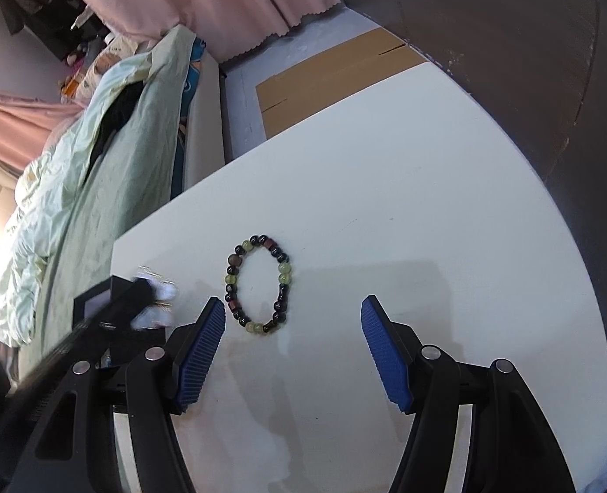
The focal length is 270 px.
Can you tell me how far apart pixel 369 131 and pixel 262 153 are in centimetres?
10.1

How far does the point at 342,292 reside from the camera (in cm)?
16.5

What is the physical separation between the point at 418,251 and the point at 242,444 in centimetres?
18.0

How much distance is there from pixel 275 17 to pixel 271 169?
4.599 ft

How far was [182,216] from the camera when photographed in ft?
0.855

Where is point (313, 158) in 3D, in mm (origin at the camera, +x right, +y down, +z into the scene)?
(9, -70, 209)

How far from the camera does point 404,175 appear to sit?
6.67 inches

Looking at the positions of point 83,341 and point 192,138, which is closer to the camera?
point 83,341

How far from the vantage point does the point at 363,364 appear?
0.144 meters

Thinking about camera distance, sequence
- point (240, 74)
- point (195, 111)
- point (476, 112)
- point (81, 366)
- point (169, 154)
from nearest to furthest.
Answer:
1. point (81, 366)
2. point (476, 112)
3. point (169, 154)
4. point (195, 111)
5. point (240, 74)

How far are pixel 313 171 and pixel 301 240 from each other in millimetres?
57

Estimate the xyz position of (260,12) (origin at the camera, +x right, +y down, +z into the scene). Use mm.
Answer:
(-209, -1212, 990)

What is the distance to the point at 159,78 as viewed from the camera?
0.614 meters

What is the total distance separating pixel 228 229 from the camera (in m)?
0.224

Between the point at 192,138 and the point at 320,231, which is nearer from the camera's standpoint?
the point at 320,231

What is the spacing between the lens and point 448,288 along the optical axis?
0.447 ft

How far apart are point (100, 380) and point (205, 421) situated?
0.146 meters

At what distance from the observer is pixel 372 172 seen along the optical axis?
181 millimetres

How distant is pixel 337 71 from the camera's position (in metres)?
0.908

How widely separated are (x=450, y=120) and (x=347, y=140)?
8.4cm

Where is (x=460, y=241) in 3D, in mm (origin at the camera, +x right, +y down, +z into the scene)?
(93, -2, 140)

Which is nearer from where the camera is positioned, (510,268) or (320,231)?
(510,268)

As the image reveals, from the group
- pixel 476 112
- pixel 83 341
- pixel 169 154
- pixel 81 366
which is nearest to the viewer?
pixel 81 366
